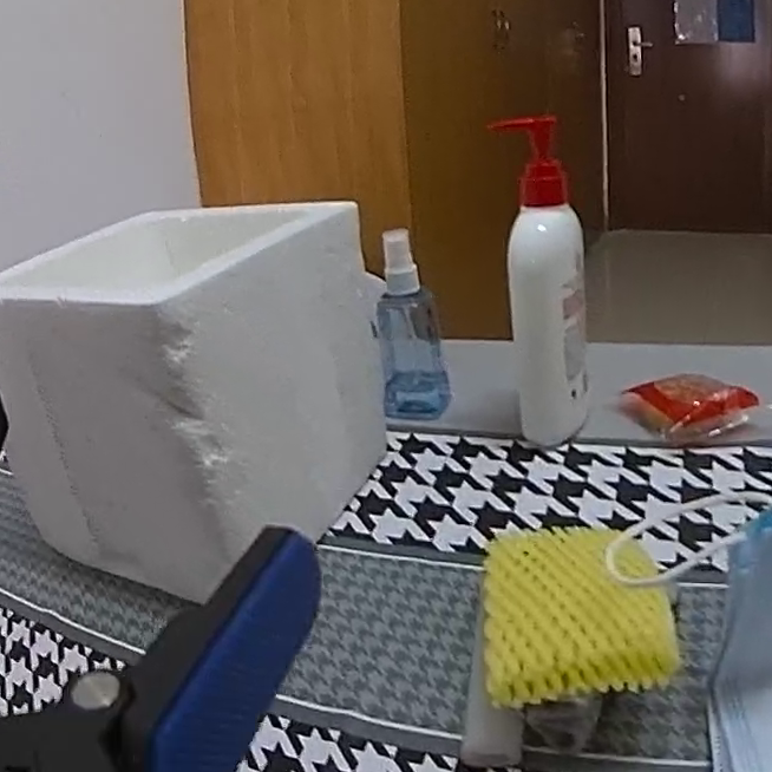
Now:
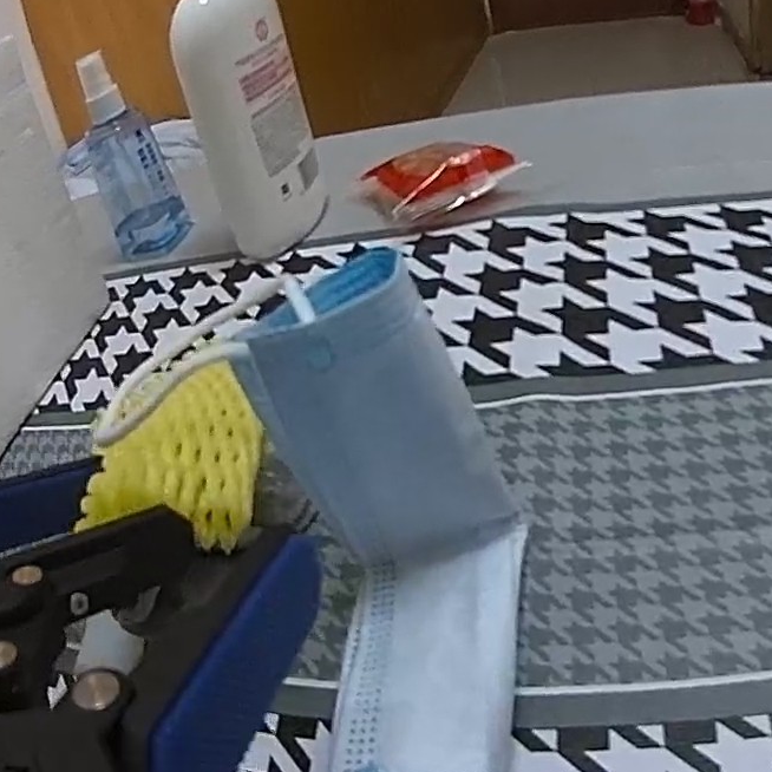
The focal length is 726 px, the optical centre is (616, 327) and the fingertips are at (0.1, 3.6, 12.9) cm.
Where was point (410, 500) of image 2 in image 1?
[770, 647]
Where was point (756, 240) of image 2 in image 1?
out of view
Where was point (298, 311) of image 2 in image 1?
out of view
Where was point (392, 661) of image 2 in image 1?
[758, 743]
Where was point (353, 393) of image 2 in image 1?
out of view
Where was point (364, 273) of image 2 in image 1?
out of view
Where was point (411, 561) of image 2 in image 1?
[750, 684]
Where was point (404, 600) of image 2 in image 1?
[751, 709]
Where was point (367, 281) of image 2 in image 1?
out of view
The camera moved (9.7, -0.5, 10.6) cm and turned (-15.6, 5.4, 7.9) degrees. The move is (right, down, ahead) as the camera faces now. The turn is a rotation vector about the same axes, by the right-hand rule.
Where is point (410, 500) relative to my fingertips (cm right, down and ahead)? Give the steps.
In image 1: (770, 647)
Lens distortion: too large to triangulate
Depth by eye ≈ 16.8 cm
Right of the camera ≈ -5.0 cm
Down from the camera ≈ 4.2 cm
From the fingertips = (right, down, depth) - fingertips = (-5.0, 4.2, 16.8) - (0.1, 3.6, 12.9) = (-5.1, 0.6, 3.9) cm
Would closing now pinch that exact spot? no
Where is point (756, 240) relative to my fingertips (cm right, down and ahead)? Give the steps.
In image 1: out of view, so can't triangulate
Depth by eye ≈ 31.0 cm
Right of the camera = (x - centre x) × depth / focal length = (756 - 616) × 31.0 / 726 = 6.0 cm
Down from the camera = (y - centre y) × depth / focal length = (240 - 327) × 31.0 / 726 = -3.7 cm
From the fingertips = (right, down, depth) - fingertips = (6.0, -3.7, 31.0) - (0.1, 3.6, 12.9) = (5.9, -7.3, 18.1) cm
Would closing now pinch that exact spot? no
